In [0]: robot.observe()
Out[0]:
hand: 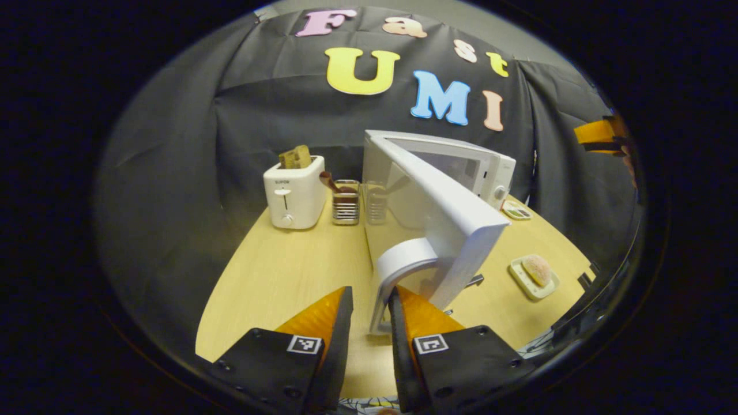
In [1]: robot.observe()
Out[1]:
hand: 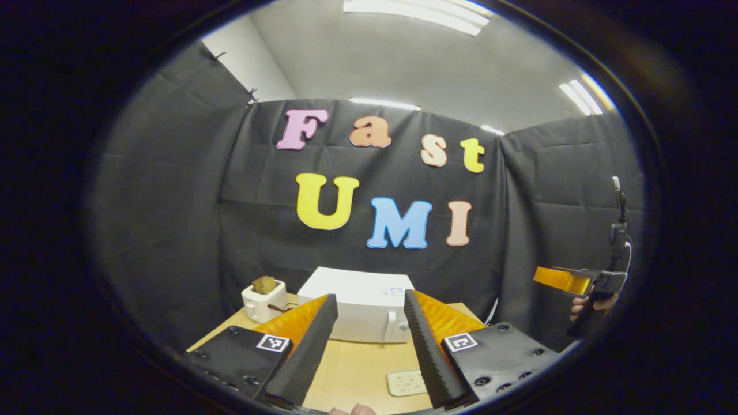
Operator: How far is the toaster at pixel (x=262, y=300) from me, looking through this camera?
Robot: 57.0 centimeters
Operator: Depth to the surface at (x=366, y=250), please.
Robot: 105.3 centimeters
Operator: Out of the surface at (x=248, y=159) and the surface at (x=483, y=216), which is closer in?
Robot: the surface at (x=248, y=159)
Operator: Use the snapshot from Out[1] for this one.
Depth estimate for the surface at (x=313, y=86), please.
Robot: 239.1 centimeters
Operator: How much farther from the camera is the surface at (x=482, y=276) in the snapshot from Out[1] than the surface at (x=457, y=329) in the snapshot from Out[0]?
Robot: 99.4 centimeters
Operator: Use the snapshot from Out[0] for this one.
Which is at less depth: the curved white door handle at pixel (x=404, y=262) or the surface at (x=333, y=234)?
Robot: the curved white door handle at pixel (x=404, y=262)
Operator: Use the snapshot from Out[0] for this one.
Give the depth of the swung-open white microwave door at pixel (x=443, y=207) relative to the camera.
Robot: 10.9 centimeters
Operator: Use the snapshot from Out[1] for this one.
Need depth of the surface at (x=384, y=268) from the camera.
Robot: 106.1 centimeters
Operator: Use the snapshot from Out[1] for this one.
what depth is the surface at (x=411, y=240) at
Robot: 108.8 centimeters
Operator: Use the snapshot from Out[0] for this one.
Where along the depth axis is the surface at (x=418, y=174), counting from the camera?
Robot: 15.1 centimeters
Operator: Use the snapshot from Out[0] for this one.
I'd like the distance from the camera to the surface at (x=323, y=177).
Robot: 38.5 centimeters
